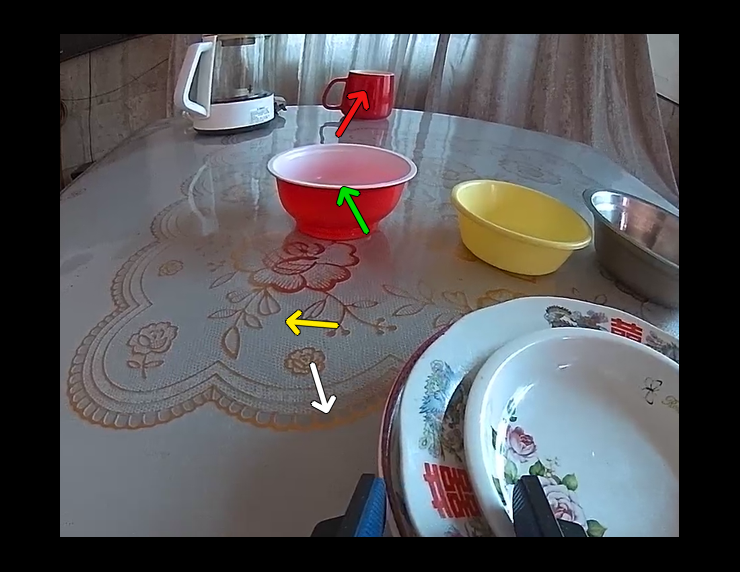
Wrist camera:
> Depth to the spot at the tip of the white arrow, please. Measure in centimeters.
18.7 cm
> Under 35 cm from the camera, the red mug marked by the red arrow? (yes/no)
no
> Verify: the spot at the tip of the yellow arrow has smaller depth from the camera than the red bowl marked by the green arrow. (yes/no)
yes
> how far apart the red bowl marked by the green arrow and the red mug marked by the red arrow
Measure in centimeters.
48.1 cm
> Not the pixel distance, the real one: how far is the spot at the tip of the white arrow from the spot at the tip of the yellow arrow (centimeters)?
6.8 cm
